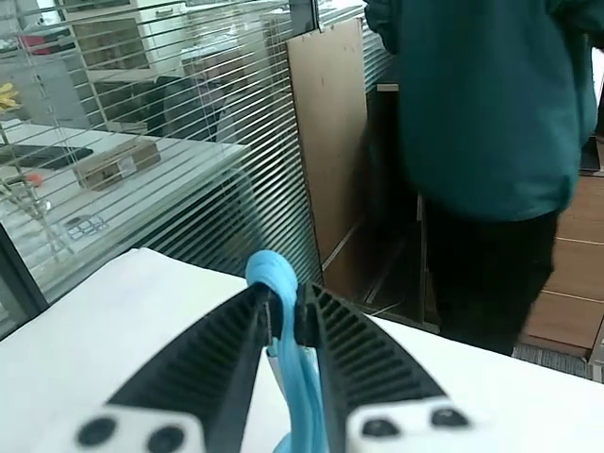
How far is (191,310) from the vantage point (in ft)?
1.928

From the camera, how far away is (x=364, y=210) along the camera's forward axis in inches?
56.72

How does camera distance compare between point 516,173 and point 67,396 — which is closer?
point 67,396

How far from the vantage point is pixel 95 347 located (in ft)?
1.785

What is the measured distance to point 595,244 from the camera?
1136 mm

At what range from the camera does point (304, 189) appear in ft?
3.888

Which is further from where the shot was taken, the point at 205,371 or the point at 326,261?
the point at 326,261

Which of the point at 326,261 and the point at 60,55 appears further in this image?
the point at 326,261

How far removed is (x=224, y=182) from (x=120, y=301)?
1.277 ft

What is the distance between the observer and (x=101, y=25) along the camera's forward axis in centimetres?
64.5

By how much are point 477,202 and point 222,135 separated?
51.8cm

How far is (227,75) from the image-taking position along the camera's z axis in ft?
2.905

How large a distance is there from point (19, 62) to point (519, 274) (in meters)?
0.886

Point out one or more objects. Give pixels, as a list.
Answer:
- blue strap (274, 268)

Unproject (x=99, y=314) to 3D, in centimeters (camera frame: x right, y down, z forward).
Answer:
(-27.3, 13.0, 59.1)

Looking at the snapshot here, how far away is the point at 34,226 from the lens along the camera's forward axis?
2.036ft

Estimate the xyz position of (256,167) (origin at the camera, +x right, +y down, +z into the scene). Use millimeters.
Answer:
(-98, -125, 1005)

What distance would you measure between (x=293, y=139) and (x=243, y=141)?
182mm
